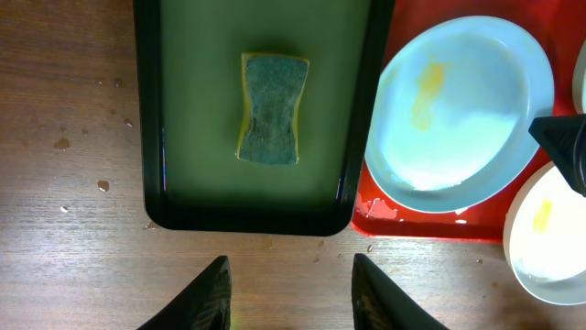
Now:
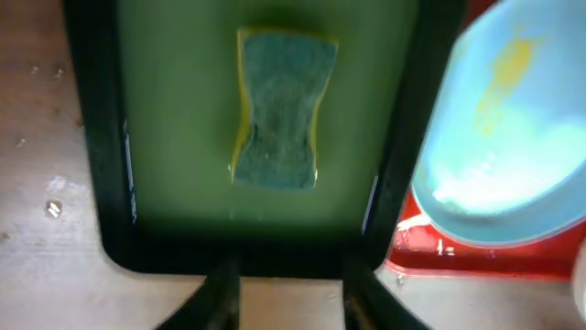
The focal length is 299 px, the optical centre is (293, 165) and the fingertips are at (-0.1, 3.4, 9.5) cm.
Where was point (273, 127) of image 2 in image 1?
[266, 119]
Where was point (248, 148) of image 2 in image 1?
[249, 135]
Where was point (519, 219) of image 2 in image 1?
[456, 193]
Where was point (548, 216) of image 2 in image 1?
[478, 190]
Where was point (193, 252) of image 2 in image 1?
[209, 217]
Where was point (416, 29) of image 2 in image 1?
[362, 54]
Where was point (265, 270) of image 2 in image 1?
[265, 230]
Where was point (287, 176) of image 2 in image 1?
[276, 154]
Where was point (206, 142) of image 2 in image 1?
[218, 133]
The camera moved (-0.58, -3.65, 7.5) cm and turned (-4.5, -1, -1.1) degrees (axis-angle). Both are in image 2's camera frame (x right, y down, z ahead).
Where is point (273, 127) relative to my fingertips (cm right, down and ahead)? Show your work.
In image 1: (266, 119)
Lens distortion: small
Without the rotation = (266, 119) rotated by (4.5, 1, 1.1) degrees = (272, 94)
Parallax in y = 94 - 127 = -33 px
Pixels from centre = 94 - 165 = -71 px
Depth = (focal length * move down - pixels from centre * move ahead) / parallax = (299 * (-3.65) - (-71) * 7.5) / (-33) = (-1091.35 - (-532.5)) / (-33) = -558.85 / (-33) = 16.9 cm
Right of the camera = (x - centre x) * depth / focal length = (273 - 293) * 16.9 / 299 = -1.1 cm
Down from the camera = (y - centre y) * depth / focal length = (127 - 165) * 16.9 / 299 = -2.1 cm
From the fingertips = (right, down, depth) - fingertips = (-1.1, -2.1, 16.9) - (-0.1, 3.4, 9.5) = (-1.0, -5.5, 7.4) cm
Between the fingers? no
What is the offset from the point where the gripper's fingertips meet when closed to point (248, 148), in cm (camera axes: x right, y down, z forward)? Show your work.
In image 1: (249, 135)
Lens distortion: small
Without the rotation = (249, 135) rotated by (4.5, 1, 1.1) degrees = (255, 110)
Parallax in y = 110 - 148 = -38 px
Pixels from centre = 110 - 165 = -55 px
Depth = (focal length * move down - pixels from centre * move ahead) / parallax = (299 * (-3.65) - (-55) * 7.5) / (-38) = (-1091.35 - (-412.5)) / (-38) = -678.85 / (-38) = 17.9 cm
Right of the camera = (x - centre x) * depth / focal length = (248 - 293) * 17.9 / 299 = -2.7 cm
Down from the camera = (y - centre y) * depth / focal length = (148 - 165) * 17.9 / 299 = -1.0 cm
From the fingertips = (right, down, depth) - fingertips = (-2.7, -1.0, 17.9) - (-0.1, 3.4, 9.5) = (-2.6, -4.4, 8.4) cm
Between the fingers? no
